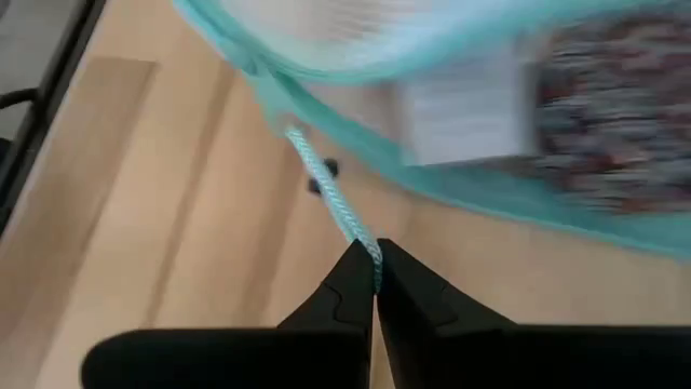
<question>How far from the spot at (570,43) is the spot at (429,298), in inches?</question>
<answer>4.7 in</answer>
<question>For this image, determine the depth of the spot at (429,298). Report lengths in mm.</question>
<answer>67 mm</answer>
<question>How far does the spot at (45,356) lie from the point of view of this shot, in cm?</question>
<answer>14.5 cm</answer>
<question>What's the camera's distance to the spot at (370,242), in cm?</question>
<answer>10.1 cm</answer>
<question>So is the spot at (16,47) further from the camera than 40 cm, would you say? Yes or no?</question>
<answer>no</answer>
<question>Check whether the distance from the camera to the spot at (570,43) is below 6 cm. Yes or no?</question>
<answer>no</answer>
